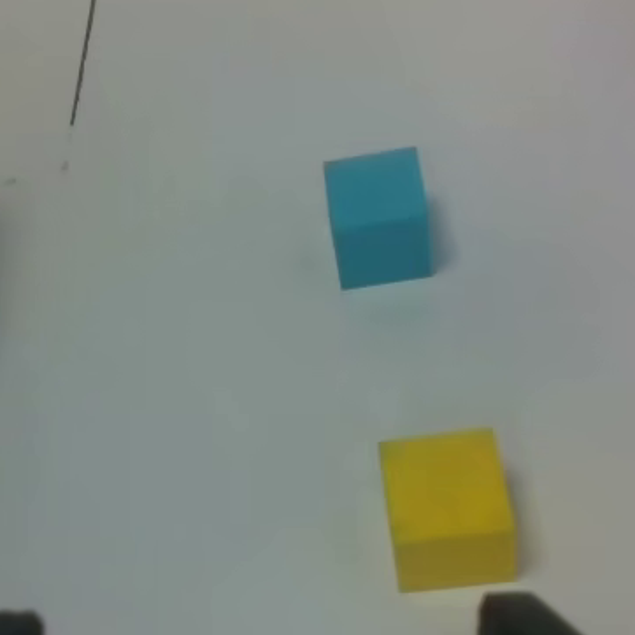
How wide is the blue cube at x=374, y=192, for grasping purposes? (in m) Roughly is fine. 0.04
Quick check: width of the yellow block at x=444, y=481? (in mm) 39
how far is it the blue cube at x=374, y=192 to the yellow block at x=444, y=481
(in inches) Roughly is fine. 5
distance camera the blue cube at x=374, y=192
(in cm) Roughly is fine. 44
